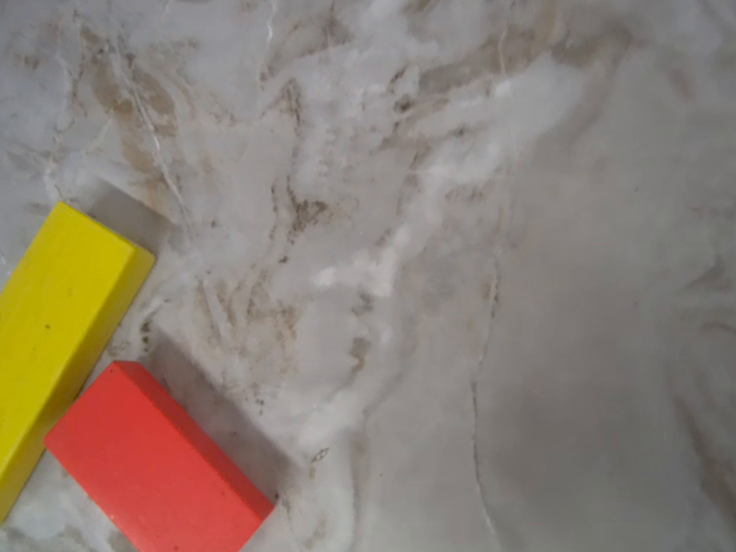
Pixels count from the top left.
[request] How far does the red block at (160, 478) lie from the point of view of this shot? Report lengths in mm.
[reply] 131 millimeters
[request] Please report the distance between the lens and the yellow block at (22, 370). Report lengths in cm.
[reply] 13.9 centimeters
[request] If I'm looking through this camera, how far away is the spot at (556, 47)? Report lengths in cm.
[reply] 16.9 centimeters
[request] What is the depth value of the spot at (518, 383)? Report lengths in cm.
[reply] 14.6 centimeters
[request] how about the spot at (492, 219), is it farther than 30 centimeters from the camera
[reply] No
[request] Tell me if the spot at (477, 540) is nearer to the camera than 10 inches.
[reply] Yes
